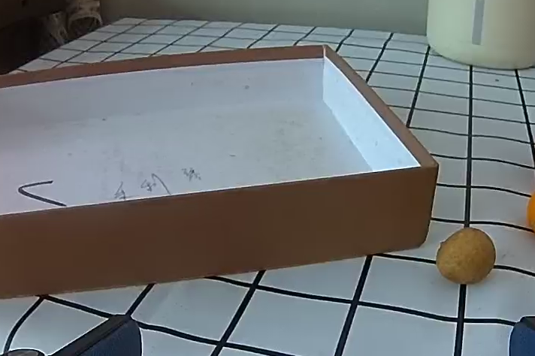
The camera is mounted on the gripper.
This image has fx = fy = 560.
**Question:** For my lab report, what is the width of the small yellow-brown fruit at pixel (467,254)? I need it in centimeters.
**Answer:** It's about 2.7 cm across.

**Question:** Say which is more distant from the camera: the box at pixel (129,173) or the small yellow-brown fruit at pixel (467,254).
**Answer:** Looks like the box.

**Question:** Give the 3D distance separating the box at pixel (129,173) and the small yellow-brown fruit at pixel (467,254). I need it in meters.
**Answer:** Around 0.213 m.

